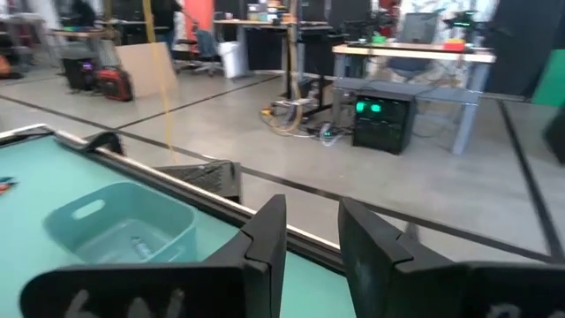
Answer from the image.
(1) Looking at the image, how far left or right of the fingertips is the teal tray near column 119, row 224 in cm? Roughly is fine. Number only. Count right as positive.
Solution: -23
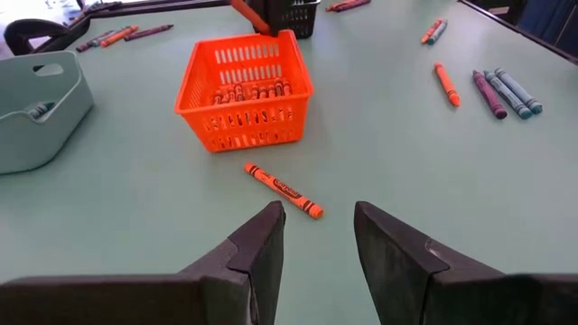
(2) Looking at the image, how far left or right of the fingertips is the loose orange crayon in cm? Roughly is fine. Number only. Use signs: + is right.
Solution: -2
